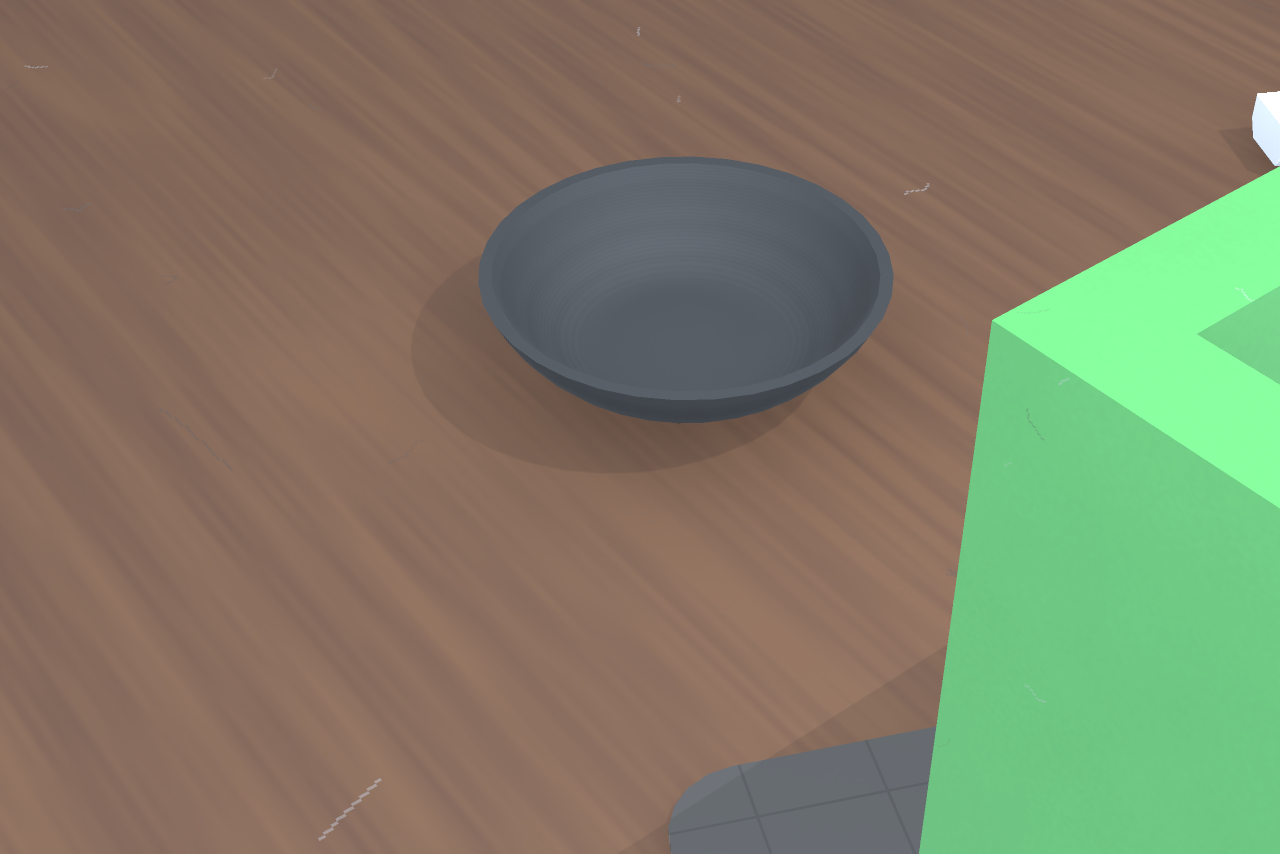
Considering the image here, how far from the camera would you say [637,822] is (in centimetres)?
35.7

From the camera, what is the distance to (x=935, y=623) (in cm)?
39.5

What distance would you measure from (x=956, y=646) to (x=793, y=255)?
26.4 centimetres

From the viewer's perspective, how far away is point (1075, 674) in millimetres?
202

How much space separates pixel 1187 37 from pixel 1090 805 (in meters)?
0.41

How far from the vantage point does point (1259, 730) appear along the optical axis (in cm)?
18.2

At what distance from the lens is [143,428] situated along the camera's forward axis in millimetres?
443

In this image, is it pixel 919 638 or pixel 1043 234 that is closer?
pixel 919 638

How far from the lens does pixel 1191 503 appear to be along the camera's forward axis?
0.18m

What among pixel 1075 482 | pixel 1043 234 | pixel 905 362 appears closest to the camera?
pixel 1075 482

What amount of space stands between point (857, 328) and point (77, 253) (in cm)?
20.0

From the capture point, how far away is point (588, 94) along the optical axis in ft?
1.81

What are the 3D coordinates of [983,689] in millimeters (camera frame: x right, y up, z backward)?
(38, -29, -216)

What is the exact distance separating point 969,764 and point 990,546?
0.03m

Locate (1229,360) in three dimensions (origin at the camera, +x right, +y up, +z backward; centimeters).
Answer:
(5.5, 0.6, -18.4)

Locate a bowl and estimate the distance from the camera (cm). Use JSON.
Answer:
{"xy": [685, 286], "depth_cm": 47.6}

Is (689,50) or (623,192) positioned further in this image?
(689,50)

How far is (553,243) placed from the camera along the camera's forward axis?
0.47m
